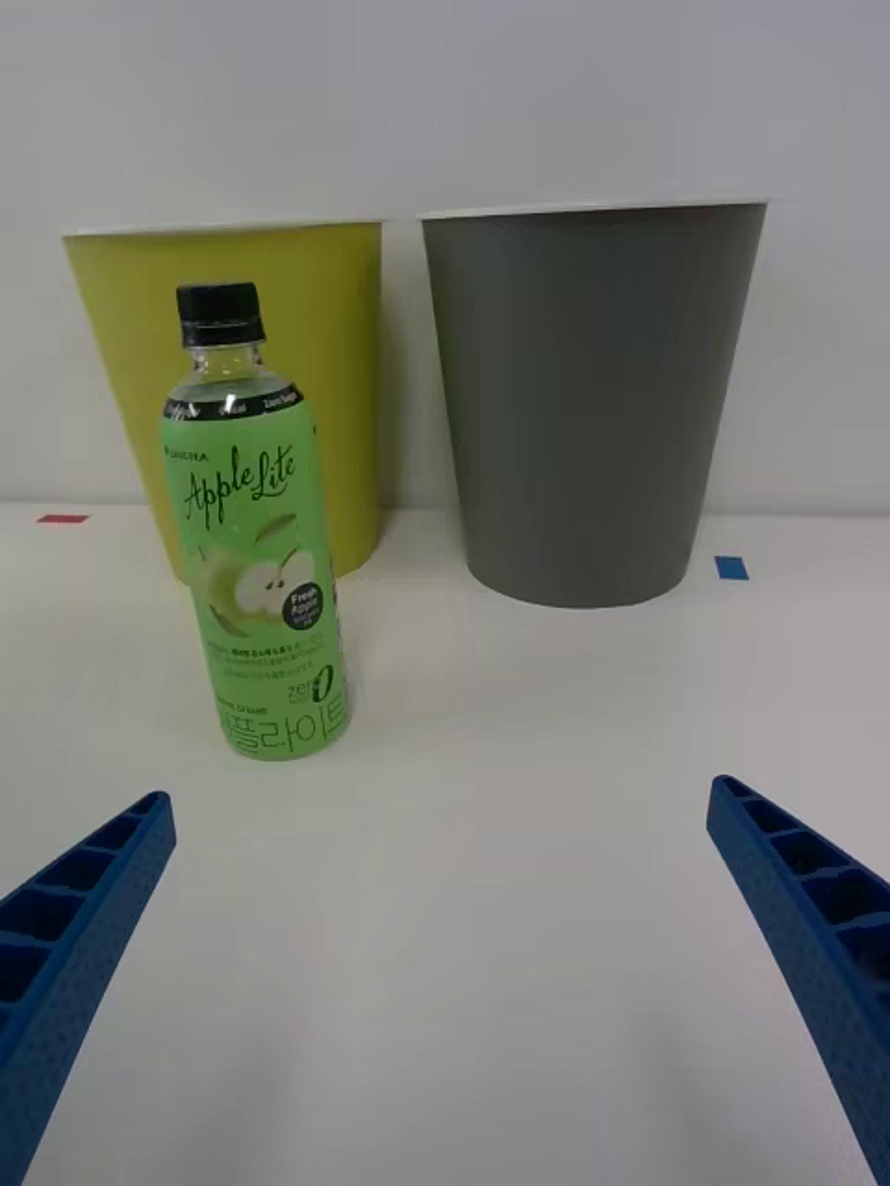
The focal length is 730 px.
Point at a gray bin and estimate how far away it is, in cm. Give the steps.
Location: (590, 399)
Endpoints: (593, 207), (605, 607)
Span in the image = sqrt((605 - 593)^2 + (607 - 207)^2) = 400 px
True span ≈ 23.1 cm
Depth = focal length * true span / span in the image = 730 * 23.1 / 400 = 42.2 cm
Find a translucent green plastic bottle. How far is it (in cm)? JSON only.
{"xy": [254, 542], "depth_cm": 29.1}
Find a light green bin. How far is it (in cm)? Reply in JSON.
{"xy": [349, 371], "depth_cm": 46.3}
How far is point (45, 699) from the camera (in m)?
0.399
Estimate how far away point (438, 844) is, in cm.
29.6
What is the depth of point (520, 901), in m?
0.269
